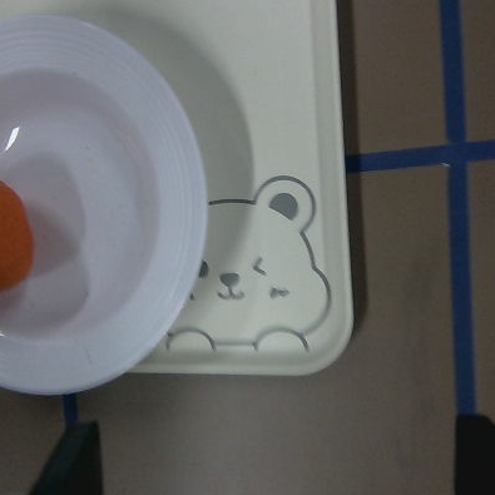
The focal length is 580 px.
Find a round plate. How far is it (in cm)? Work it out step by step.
Position in the image: (45, 105)
Edge pixels: (45, 16), (45, 392)
Apparent size = 392 - 16 = 376 px
Physical size ≈ 22.1 cm
Depth = focal length × physical size / apparent size = 580 × 22.1 / 376 = 34.1 cm
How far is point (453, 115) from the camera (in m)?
0.301
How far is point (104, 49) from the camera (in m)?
0.328
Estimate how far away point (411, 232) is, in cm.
31.0
